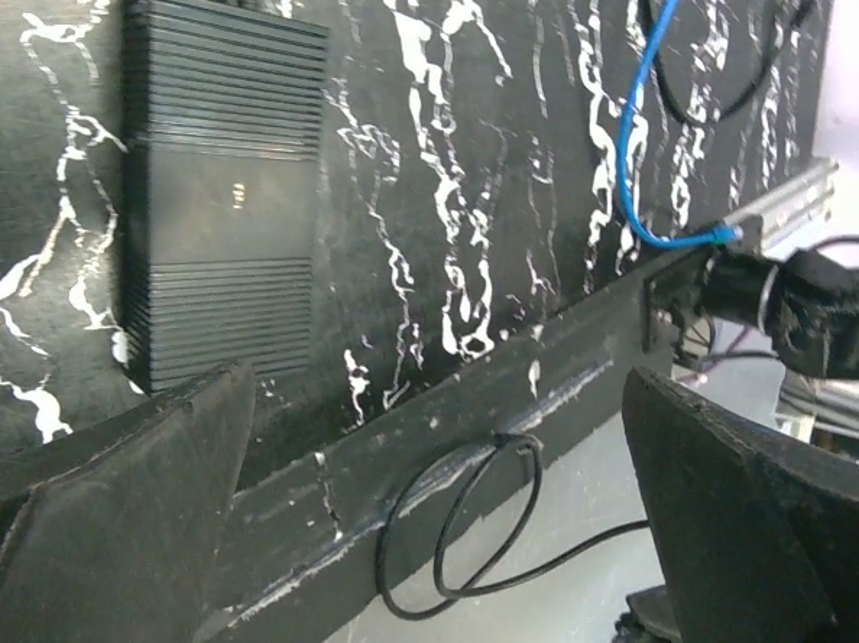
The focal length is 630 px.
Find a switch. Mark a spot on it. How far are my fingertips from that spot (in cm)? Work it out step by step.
Where the fingertips would meet: pixel (435, 376), depth ≈ 14.9 cm
Switch: pixel (223, 188), depth ≈ 22.5 cm
Ahead = object depth − fingertip depth = 22.5 − 14.9 = 7.6 cm
Right of the fingertips ≈ -7.8 cm
Down from the fingertips ≈ -5.9 cm
Total distance = √(ahead² + right² + down²) = √(7.6² + (-7.8)² + (-5.9)²) = 12.4 cm
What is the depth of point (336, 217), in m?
0.289
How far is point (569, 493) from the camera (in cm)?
50.1
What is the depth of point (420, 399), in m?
0.359
